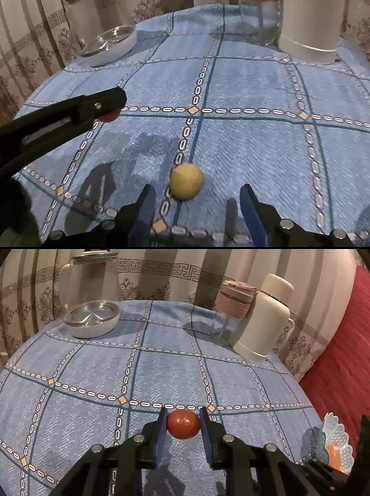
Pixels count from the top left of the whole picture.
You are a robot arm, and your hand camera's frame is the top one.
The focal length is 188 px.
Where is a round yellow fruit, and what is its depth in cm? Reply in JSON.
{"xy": [186, 181], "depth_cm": 13.5}
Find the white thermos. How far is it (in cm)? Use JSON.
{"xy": [311, 8], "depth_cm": 19.4}
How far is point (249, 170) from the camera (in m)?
0.153
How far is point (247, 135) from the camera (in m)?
0.176
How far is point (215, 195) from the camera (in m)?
0.145
